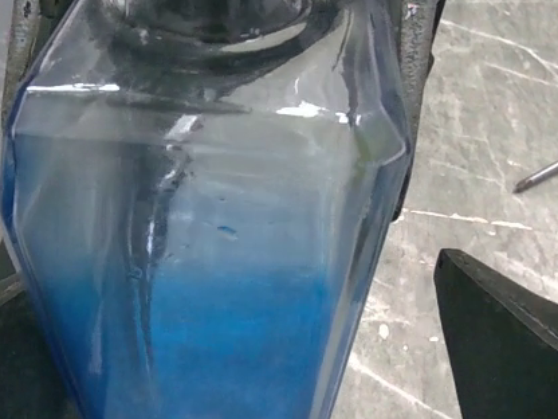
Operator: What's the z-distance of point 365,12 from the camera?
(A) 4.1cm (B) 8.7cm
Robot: B
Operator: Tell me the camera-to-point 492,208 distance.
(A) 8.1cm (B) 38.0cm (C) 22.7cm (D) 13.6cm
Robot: B
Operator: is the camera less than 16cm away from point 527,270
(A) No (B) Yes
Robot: A
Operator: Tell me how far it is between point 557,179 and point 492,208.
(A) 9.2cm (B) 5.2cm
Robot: B
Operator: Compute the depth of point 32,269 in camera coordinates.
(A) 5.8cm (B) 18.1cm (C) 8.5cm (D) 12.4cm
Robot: C
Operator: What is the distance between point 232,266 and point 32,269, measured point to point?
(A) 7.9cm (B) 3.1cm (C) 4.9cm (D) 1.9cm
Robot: B
